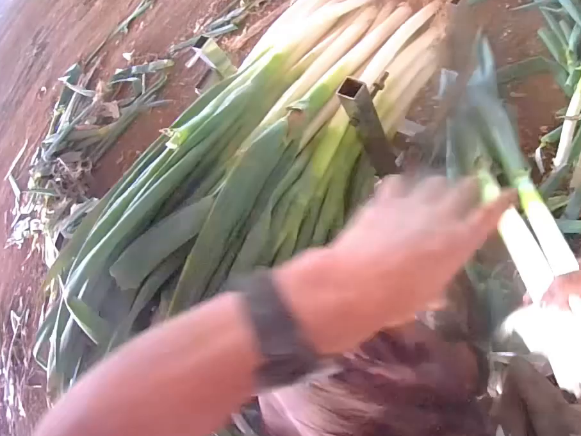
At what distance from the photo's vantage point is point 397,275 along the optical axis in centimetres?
23.3

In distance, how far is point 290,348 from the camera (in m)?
0.204

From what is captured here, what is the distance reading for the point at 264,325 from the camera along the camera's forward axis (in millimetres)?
206

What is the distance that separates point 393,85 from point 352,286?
413 mm

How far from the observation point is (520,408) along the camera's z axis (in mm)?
380

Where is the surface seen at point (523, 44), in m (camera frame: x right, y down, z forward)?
(0.537, -0.456, 0.792)

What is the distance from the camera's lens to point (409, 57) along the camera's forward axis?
54.1 centimetres

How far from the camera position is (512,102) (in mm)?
798

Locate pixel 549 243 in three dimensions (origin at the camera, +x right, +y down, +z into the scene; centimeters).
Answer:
(24.6, 2.3, 31.9)

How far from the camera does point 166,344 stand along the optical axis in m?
0.194

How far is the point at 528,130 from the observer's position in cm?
75.9

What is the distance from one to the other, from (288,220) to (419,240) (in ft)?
0.813

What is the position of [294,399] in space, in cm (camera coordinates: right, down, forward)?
(-0.6, 16.5, 34.1)

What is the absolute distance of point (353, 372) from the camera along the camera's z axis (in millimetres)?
329

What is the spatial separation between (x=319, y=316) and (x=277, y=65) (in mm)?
440
